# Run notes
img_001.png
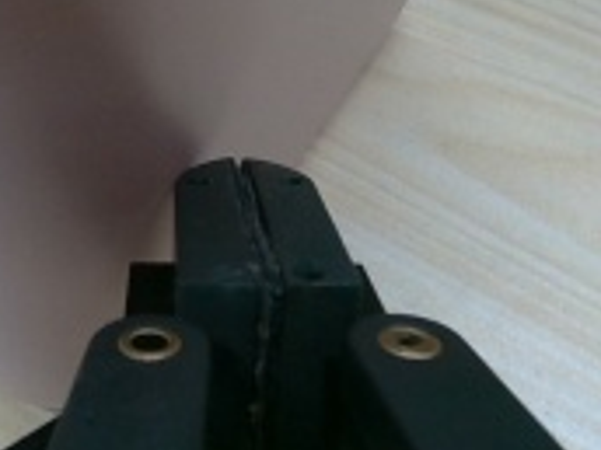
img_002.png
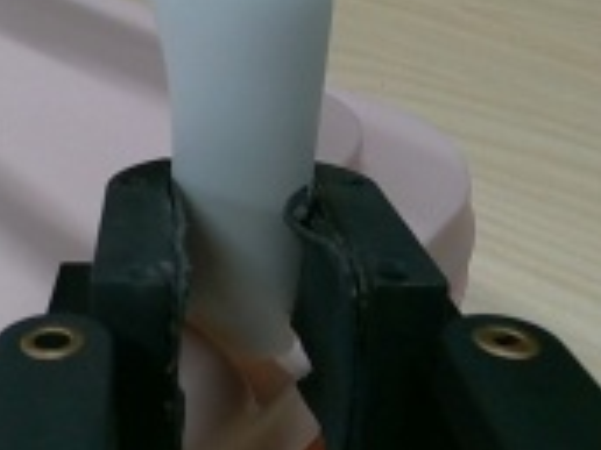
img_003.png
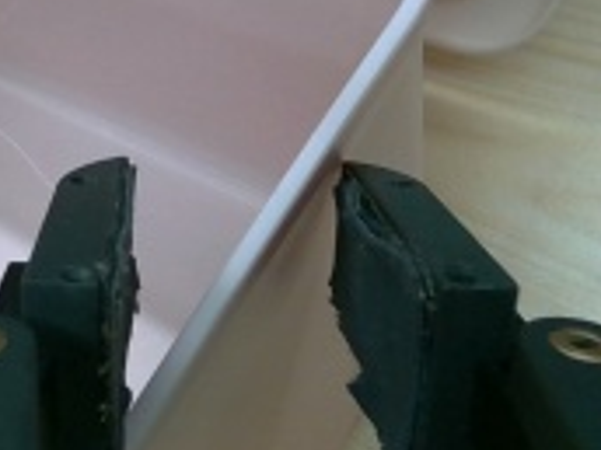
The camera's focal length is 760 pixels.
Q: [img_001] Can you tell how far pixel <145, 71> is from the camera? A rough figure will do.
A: 8 cm
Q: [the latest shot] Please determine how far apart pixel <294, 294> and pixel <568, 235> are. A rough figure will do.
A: 15 cm
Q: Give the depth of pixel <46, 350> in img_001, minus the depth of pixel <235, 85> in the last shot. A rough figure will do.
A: -9 cm
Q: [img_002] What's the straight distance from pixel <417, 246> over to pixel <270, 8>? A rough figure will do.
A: 3 cm
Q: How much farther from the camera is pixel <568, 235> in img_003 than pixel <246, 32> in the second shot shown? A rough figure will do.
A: 14 cm
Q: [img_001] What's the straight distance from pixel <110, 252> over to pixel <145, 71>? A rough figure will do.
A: 3 cm
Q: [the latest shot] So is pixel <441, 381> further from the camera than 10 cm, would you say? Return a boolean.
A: False
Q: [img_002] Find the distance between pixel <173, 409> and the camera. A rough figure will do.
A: 8 cm
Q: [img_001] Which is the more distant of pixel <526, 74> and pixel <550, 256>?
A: Pixel <526, 74>
